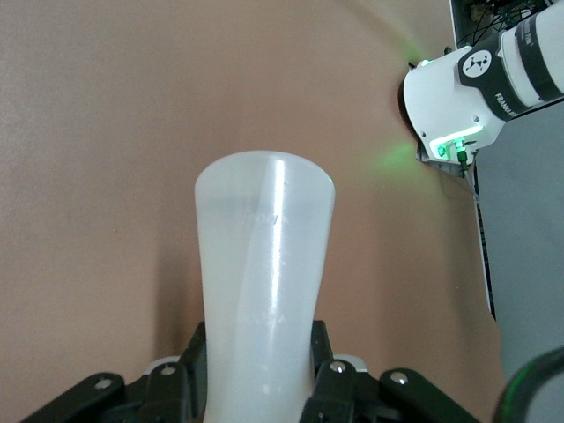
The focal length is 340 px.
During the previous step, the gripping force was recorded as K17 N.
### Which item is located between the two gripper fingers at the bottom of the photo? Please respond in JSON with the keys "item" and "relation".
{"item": "translucent white container", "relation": "between the two gripper fingers"}

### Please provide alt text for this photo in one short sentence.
A translucent white container stands between black gripper fingers above a brown surface, with a white robot arm at the upper right.

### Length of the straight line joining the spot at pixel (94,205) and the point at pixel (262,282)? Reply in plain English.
17.9cm or so.

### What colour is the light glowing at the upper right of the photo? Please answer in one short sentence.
The light glowing at the upper right is green.

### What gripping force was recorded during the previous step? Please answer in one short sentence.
The recorded gripping force was K17 N.

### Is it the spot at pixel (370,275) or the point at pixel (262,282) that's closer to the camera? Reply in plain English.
The point at pixel (262,282), I think.

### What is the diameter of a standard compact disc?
12 centimetres

